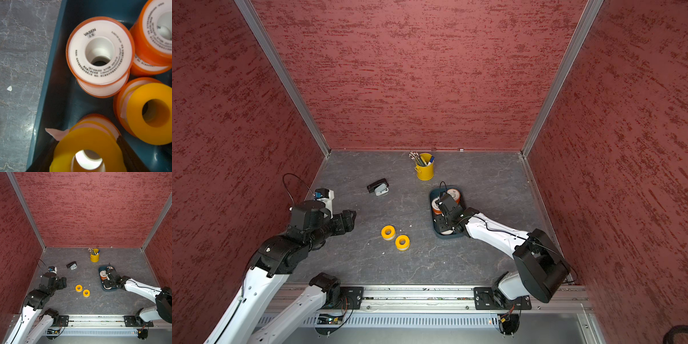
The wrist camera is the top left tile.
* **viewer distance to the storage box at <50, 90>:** 0.102 m
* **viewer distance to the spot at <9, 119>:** 0.167 m
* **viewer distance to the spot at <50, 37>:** 0.171 m
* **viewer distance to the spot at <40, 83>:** 0.167 m
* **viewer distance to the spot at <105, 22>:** 0.109 m
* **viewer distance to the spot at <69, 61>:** 0.108 m
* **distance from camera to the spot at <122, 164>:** 0.065 m
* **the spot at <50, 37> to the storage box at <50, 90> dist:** 0.109 m
